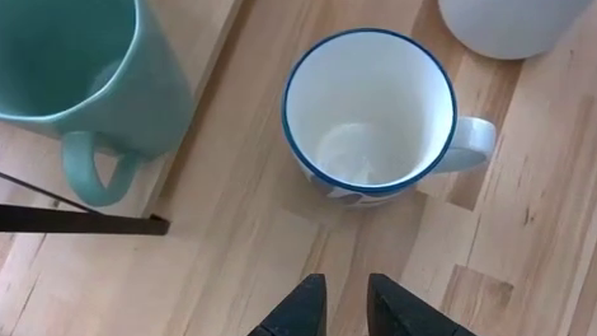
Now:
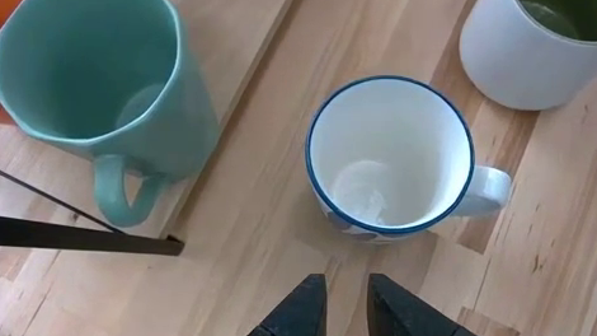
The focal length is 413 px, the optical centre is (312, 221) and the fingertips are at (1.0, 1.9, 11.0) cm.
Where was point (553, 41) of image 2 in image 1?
out of view
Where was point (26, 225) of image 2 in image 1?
out of view
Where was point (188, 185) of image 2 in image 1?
[167, 161]
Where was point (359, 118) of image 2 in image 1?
[338, 75]
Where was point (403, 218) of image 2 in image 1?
[388, 176]
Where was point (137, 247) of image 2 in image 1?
[120, 228]
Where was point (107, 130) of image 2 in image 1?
[72, 105]
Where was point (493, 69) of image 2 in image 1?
[472, 18]
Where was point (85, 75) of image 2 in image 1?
[45, 50]
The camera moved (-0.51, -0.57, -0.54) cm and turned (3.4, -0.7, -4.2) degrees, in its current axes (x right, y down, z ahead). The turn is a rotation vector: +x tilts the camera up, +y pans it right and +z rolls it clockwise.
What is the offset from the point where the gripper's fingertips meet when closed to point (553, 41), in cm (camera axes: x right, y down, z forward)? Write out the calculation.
Match in image 1: out of view, so can't triangulate
Depth ≈ 23.4 cm
Right of the camera ≈ 13.8 cm
Down from the camera ≈ -10.3 cm
Offset = (right, down, depth) - fingertips = (13.8, -10.3, 23.4) - (1.0, 1.9, 11.0) = (12.8, -12.2, 12.4) cm
Between the fingers? no
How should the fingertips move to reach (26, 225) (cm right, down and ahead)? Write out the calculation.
Match in image 1: out of view, so can't triangulate
Depth ≈ 15.1 cm
Right of the camera ≈ -10.6 cm
Down from the camera ≈ 0.2 cm
Offset = (right, down, depth) - fingertips = (-10.6, 0.2, 15.1) - (1.0, 1.9, 11.0) = (-11.6, -1.7, 4.1) cm
Between the fingers? no
